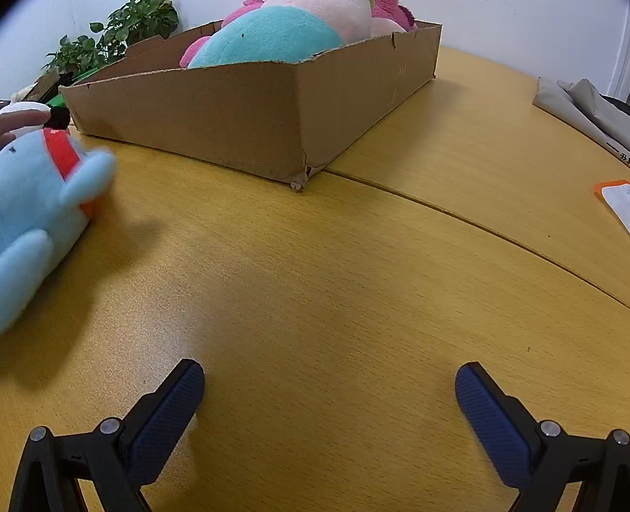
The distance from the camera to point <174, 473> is 3 inches.
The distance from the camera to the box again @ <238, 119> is 6 inches.
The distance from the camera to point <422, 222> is 6 inches.
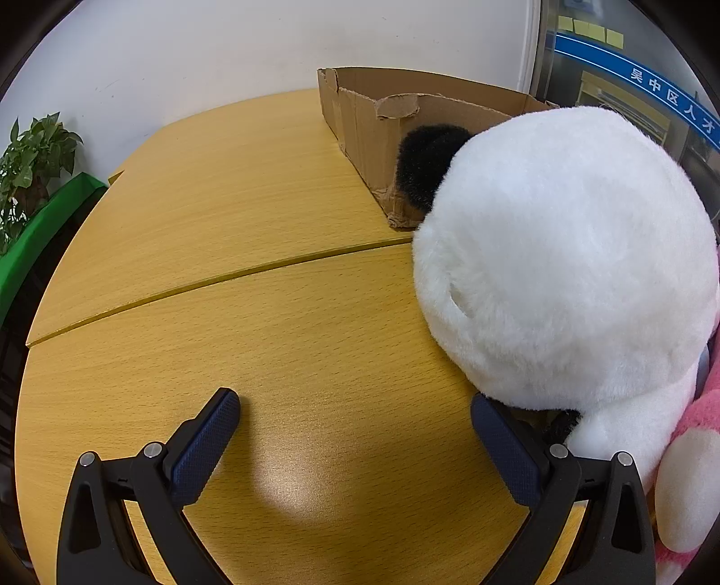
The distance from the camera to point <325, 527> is 3 inches.
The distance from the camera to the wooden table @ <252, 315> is 5 inches.
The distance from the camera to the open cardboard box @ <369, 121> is 6 inches.
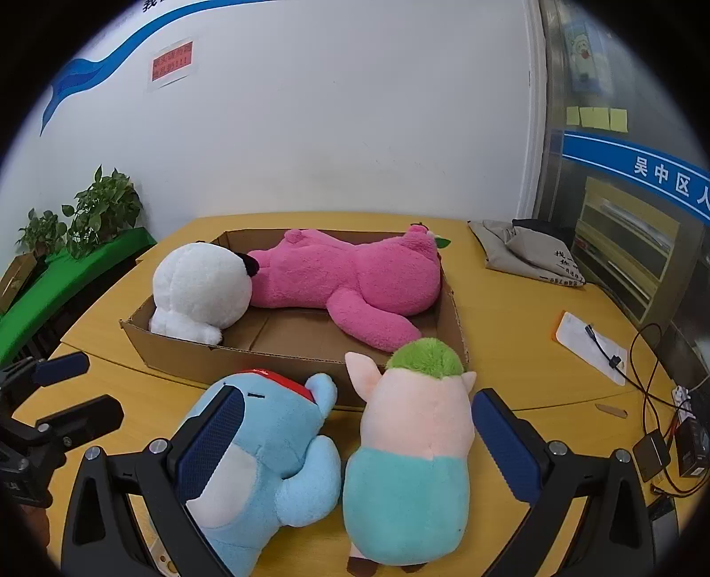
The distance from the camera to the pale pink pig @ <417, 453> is 6 inches.
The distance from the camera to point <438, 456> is 6 inches.
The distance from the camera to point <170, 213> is 37 inches.
